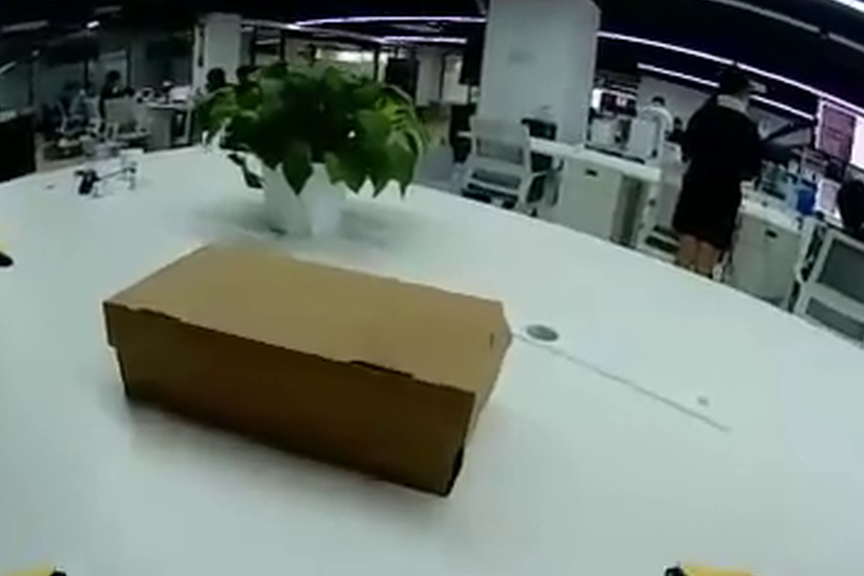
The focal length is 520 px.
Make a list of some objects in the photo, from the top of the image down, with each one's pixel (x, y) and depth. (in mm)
- white office chair: [123, 115]; 5403 mm
- white desk: [162, 115]; 5427 mm
- green potted plant: [306, 137]; 728 mm
- white office chair: [499, 169]; 3289 mm
- white desk: [601, 194]; 2839 mm
- white office chair: [657, 237]; 2716 mm
- brown cardboard box: [386, 379]; 322 mm

